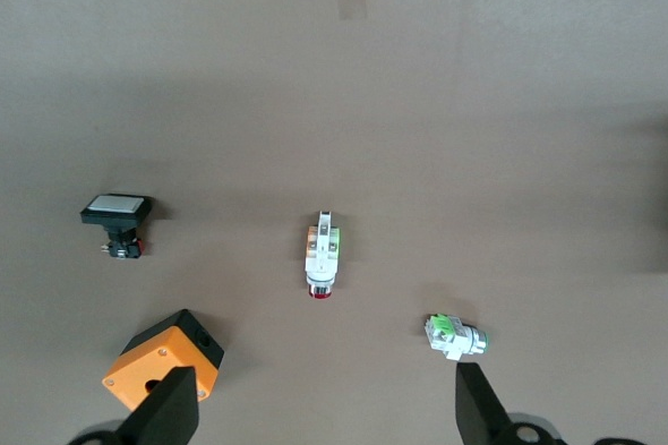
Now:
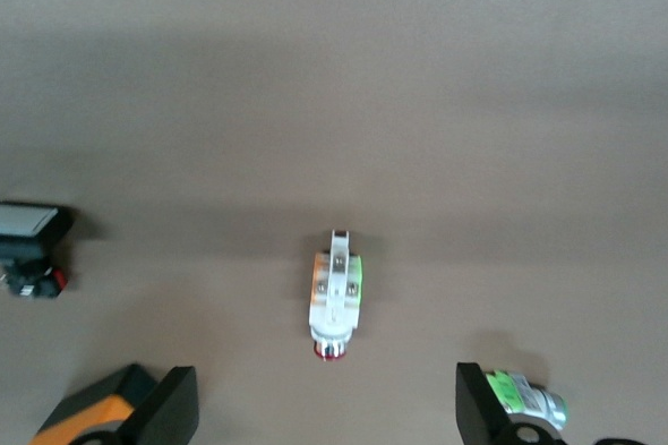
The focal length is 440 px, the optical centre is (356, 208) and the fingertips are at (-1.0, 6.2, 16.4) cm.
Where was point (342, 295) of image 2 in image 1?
[326, 250]
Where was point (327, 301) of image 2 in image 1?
[317, 255]
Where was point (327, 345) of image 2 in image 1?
[318, 287]
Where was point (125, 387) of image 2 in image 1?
[179, 323]
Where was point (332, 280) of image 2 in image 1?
[319, 240]
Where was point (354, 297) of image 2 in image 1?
[334, 251]
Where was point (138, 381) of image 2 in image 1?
[187, 320]
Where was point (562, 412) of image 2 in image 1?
[483, 342]
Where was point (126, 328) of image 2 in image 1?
[181, 282]
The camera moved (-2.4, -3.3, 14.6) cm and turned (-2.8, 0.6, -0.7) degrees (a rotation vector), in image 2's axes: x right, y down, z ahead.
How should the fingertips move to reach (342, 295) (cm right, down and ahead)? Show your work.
Same point in image 1: (326, 250)
Lens distortion: small
With the camera's turn undone = (326, 250) rotated by (2.8, -0.6, 0.7) degrees = (321, 228)
Shift in y = 228 - 295 = -67 px
Pixels from centre = 228 - 208 = 20 px
Depth = (focal length * move down - pixels from centre * move ahead) / shift = (440 * (-3.3) - 20 * 14.6) / (-67) = (-1452 - 292) / (-67) = -1744 / (-67) = 26.0 cm
Right of the camera = (x - centre x) * depth / focal length = (342 - 356) * 26.0 / 440 = -0.8 cm
Down from the camera = (y - centre y) * depth / focal length = (295 - 208) * 26.0 / 440 = 5.1 cm
Offset = (right, down, depth) - fingertips = (-0.8, 5.1, 26.0) - (-1.0, 6.2, 16.4) = (0.2, -1.1, 9.6) cm
Between the fingers? no
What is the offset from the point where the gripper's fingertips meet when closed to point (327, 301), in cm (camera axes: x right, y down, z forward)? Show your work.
Same point in image 1: (317, 255)
Lens distortion: small
With the camera's turn undone = (317, 255) rotated by (2.8, -0.6, 0.7) degrees = (312, 233)
Shift in y = 233 - 301 = -68 px
Pixels from centre = 233 - 208 = 25 px
Depth = (focal length * move down - pixels from centre * move ahead) / shift = (440 * (-3.3) - 25 * 14.6) / (-68) = (-1452 - 365) / (-68) = -1817 / (-68) = 26.7 cm
Right of the camera = (x - centre x) * depth / focal length = (327 - 356) * 26.7 / 440 = -1.8 cm
Down from the camera = (y - centre y) * depth / focal length = (301 - 208) * 26.7 / 440 = 5.6 cm
Offset = (right, down, depth) - fingertips = (-1.8, 5.6, 26.7) - (-1.0, 6.2, 16.4) = (-0.8, -0.6, 10.3) cm
Between the fingers? no
